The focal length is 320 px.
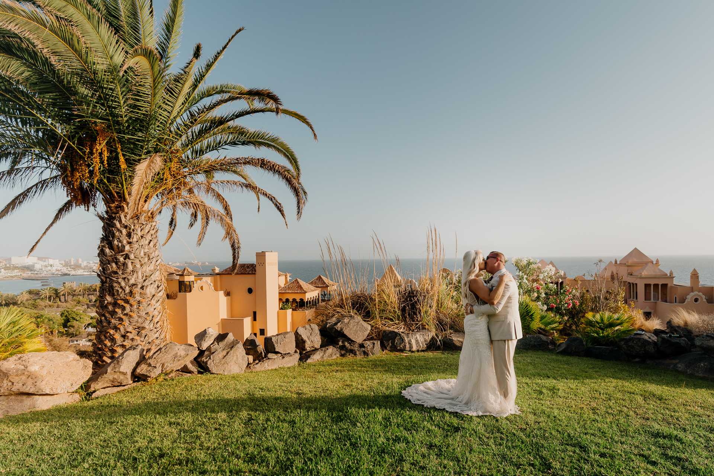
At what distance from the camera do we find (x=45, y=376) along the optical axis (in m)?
4.00

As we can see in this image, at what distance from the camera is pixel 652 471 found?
8.03 ft

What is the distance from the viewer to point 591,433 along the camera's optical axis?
3.01m

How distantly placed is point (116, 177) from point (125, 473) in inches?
181

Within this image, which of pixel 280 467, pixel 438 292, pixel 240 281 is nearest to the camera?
pixel 280 467

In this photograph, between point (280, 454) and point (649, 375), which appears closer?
point (280, 454)

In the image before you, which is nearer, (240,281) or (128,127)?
(128,127)

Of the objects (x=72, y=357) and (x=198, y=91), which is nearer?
(x=72, y=357)

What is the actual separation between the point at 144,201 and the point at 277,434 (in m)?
4.61

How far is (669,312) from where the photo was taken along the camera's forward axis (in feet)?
36.0

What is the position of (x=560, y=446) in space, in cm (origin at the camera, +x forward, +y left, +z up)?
(277, -176, -180)

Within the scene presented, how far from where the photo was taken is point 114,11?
17.9 feet

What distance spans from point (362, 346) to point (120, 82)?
6095 mm

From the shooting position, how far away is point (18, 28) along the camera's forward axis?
390cm

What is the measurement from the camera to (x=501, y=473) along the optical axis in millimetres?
2422

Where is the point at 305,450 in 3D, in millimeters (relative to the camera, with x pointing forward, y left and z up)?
(2725, 437, -1806)

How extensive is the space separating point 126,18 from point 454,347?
850 centimetres

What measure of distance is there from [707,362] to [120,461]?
7622 millimetres

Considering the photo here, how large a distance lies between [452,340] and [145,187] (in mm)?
6280

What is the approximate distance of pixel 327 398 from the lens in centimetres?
398

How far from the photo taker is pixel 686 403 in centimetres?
375

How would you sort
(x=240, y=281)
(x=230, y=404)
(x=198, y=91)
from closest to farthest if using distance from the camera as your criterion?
(x=230, y=404) < (x=198, y=91) < (x=240, y=281)

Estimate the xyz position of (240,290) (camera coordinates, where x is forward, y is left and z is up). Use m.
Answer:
(12.88, 4.66, -2.11)
